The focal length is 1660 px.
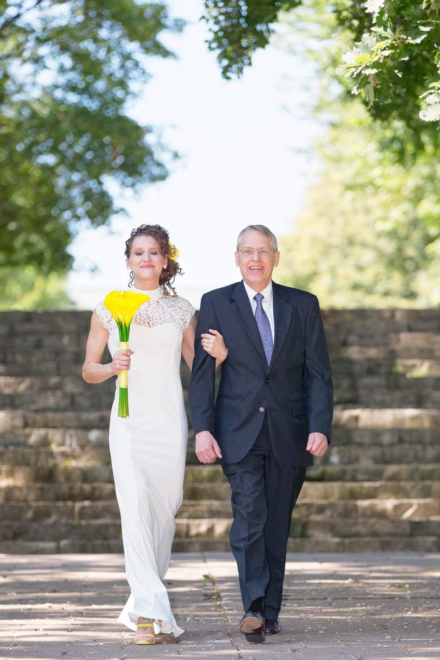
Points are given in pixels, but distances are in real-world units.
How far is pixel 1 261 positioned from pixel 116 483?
127 feet

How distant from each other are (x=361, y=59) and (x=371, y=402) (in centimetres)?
1318

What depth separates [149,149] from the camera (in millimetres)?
37824

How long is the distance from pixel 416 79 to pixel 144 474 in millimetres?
4790

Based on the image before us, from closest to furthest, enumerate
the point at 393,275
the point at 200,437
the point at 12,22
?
the point at 200,437, the point at 12,22, the point at 393,275

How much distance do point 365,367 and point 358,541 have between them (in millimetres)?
8645

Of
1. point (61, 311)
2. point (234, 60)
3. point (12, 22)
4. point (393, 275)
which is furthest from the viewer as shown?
point (393, 275)

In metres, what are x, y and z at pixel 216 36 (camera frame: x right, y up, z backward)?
(-0.03, 2.57, -14.55)

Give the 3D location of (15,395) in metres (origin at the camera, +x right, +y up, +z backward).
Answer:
(-2.77, -0.88, -22.52)

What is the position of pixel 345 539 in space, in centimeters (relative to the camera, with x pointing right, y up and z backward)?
(119, -200, -1586)

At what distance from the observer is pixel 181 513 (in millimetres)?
16674

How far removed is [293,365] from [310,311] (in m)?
0.36

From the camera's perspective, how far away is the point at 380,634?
30.0 feet

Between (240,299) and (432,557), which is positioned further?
(432,557)

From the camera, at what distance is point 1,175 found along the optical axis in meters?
38.9

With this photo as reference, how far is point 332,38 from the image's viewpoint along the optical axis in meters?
19.9

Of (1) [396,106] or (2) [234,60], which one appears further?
(1) [396,106]

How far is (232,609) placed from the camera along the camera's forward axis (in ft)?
35.4

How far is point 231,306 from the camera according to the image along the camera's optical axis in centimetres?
938

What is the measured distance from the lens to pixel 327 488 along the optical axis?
17.0m

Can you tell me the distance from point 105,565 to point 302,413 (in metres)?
5.59

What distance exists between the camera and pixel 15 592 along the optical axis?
471 inches
